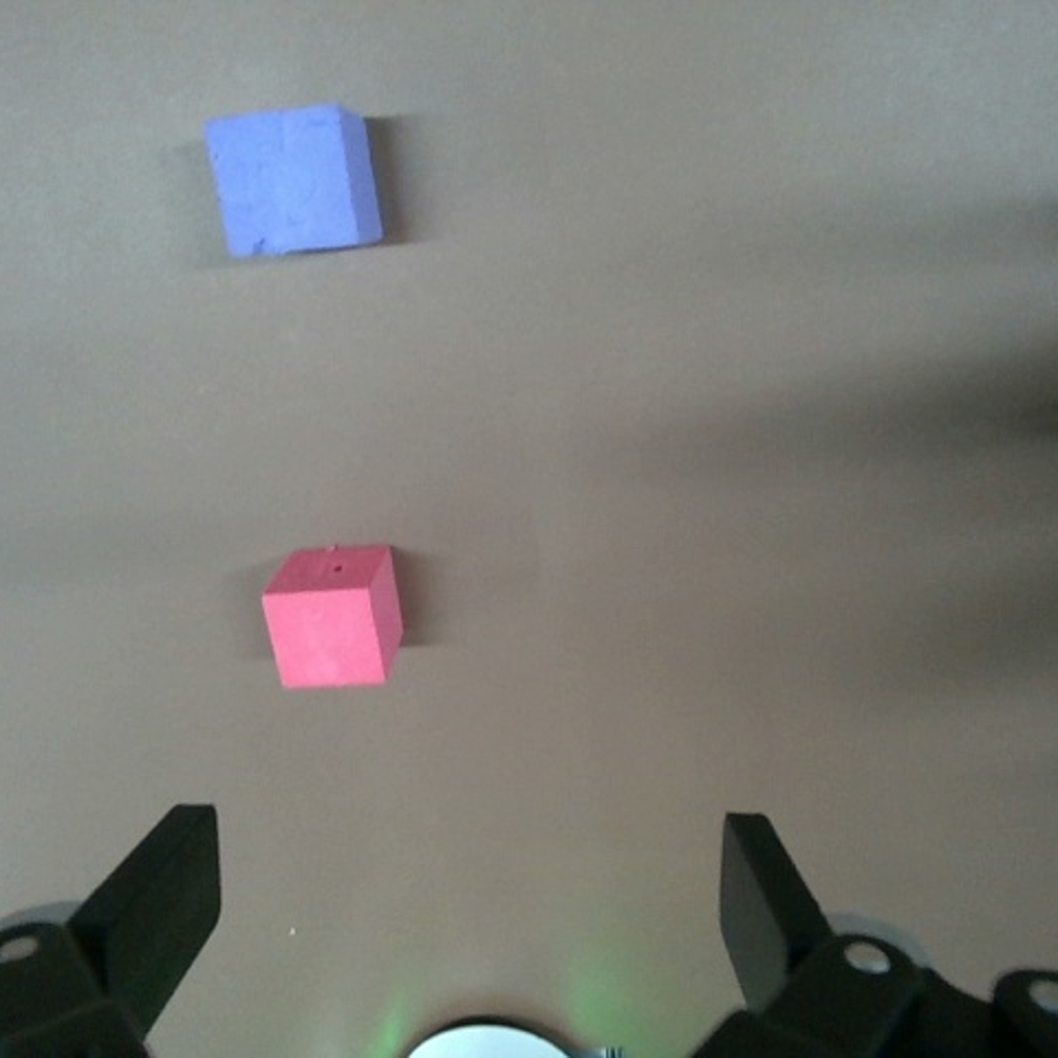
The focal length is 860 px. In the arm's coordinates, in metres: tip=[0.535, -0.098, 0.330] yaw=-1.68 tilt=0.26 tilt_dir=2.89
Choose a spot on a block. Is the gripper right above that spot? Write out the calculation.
Block: pixel (294, 181)
Going straight down, the gripper lands at: (527, 445)
Offset right in the picture ≈ -0.101 m
Offset up in the picture ≈ 0.137 m
Picture right, in the arm's axes = (cos(yaw), sin(yaw)) = (cos(-1.68), sin(-1.68)) = (-0.109, -0.994)
Picture up, in the arm's axes = (-sin(yaw), cos(yaw)) = (0.994, -0.109)
Move = offset right × picture right + offset up × picture up = -0.101 × (-0.109, -0.994) + 0.137 × (0.994, -0.109) = (0.147, 0.085) m
New position = tip + move = (0.535, -0.098) + (0.147, 0.085) = (0.682, -0.013) m
Length of the move = √(0.147² + 0.085²) = 0.170 m
Lined up (within 0.02 m)? 0.170 ≥ 0.02, so no
